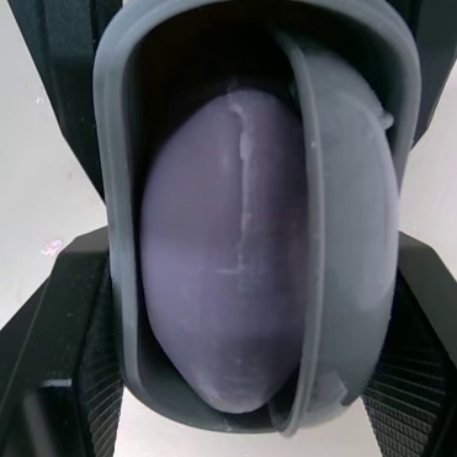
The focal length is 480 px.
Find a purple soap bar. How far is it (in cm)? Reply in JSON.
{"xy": [223, 221], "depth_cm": 5.5}
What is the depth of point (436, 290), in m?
0.066
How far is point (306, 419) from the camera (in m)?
0.061
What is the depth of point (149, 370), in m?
0.070
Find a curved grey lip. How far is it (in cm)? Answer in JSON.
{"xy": [132, 20], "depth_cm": 5.9}
